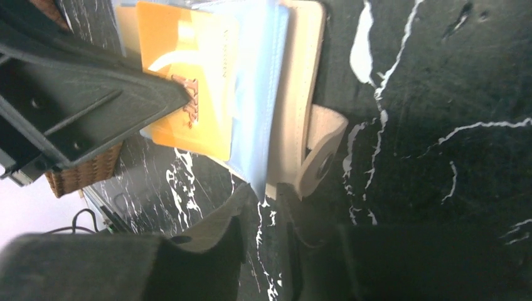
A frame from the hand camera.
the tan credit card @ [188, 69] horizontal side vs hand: left
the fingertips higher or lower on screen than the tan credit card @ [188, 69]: lower
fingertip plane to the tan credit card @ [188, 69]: 48mm
